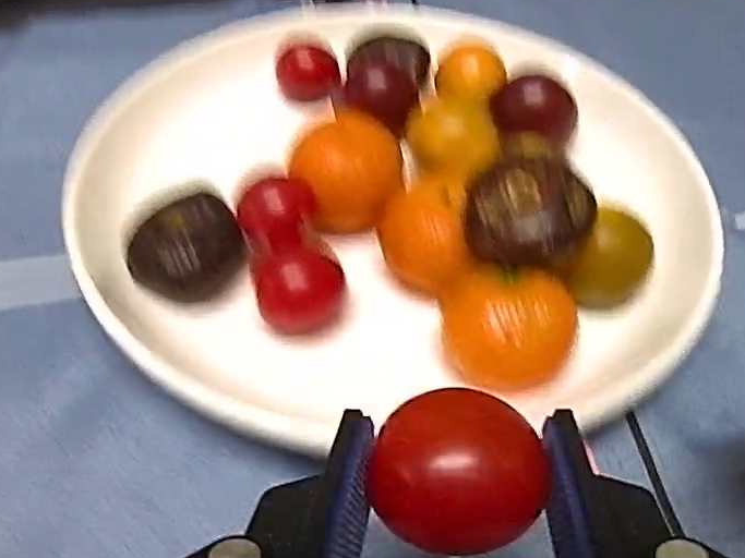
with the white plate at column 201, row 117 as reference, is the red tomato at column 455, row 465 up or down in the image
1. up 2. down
2.

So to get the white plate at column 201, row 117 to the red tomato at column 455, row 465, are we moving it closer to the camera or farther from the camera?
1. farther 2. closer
2.

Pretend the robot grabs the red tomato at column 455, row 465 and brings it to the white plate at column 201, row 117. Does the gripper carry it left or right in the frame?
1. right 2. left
2.

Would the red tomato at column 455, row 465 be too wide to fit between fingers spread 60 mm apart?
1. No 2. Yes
1.

